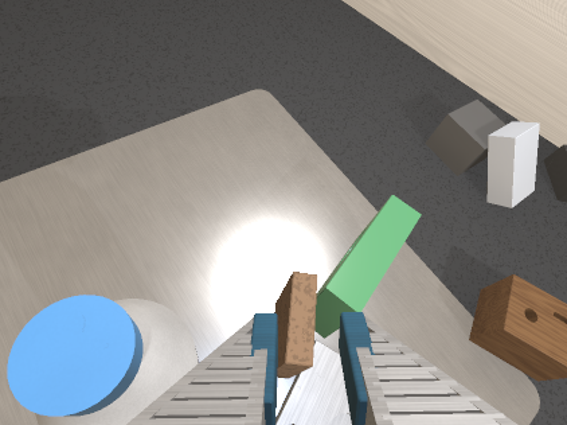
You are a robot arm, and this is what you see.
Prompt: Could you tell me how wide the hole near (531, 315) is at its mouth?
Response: ~11 millimeters.

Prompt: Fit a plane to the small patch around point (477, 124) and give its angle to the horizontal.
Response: ~0°.

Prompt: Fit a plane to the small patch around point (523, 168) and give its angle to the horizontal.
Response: ~49°.

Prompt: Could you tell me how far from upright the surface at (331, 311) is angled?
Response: ~0°.

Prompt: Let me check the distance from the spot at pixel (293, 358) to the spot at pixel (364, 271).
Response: ~72 millimeters.

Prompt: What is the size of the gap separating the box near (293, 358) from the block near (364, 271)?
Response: ~5 millimeters.

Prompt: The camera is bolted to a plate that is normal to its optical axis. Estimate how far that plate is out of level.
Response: ~31°.

